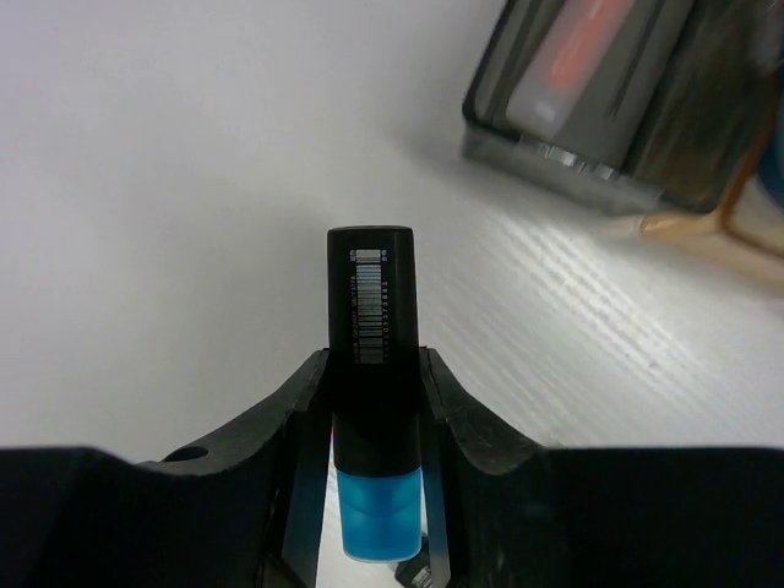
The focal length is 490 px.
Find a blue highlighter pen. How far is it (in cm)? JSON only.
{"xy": [374, 330], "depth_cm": 13.7}
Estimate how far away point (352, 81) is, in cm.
20.4
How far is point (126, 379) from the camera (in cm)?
21.9
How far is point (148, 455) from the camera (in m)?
0.22
